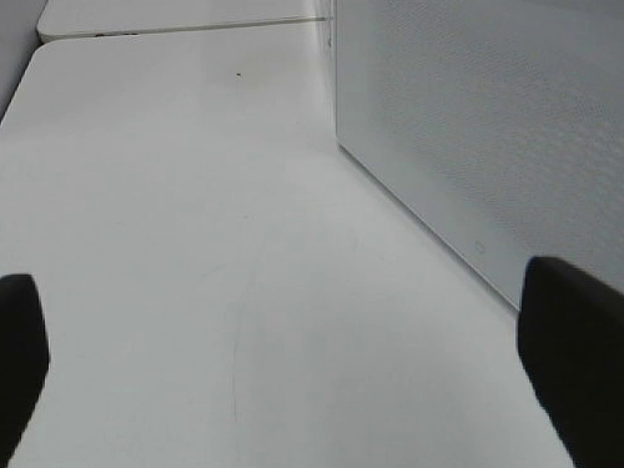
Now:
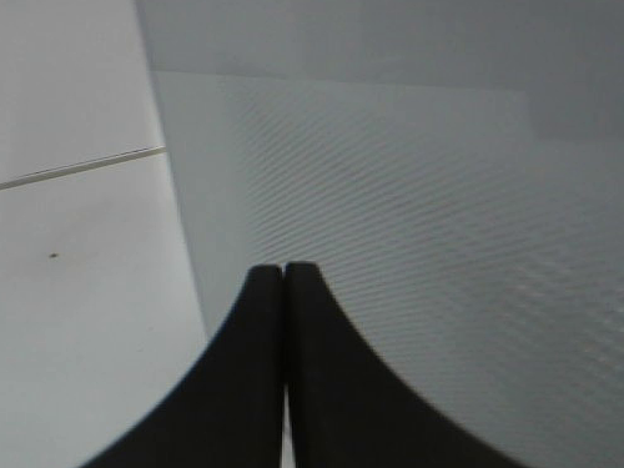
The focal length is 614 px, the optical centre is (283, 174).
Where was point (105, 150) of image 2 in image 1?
[272, 13]
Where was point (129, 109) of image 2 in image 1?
out of view
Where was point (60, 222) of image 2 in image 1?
[241, 56]
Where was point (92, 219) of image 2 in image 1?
[262, 56]
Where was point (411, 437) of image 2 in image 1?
on the gripper
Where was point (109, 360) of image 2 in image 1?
[271, 134]
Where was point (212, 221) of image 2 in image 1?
[355, 44]
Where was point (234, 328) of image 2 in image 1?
on the gripper
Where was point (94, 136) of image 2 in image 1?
[264, 3]
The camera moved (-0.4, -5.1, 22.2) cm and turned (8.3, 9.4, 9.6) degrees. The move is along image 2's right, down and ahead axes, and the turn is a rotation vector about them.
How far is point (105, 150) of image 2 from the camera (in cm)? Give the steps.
Same point in image 1: (272, 13)
Lens distortion: small
With the camera's turn undone = (272, 13) rotated by (-8.3, -9.4, -9.6) degrees = (153, 115)
Disparity in x = 153 - 105 = 48 px
Pixels from centre = 153 - 283 = -130 px
Depth = (focal length * move right - pixels from centre * move ahead) / disparity = (614 * (-0.4) - (-130) * 22.2) / 48 = (-245.6 - (-2886)) / 48 = 2640.4 / 48 = 55.0 cm
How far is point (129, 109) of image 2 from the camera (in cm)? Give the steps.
Same point in image 1: out of view, so can't triangulate
Estimated depth ≈ 61.3 cm
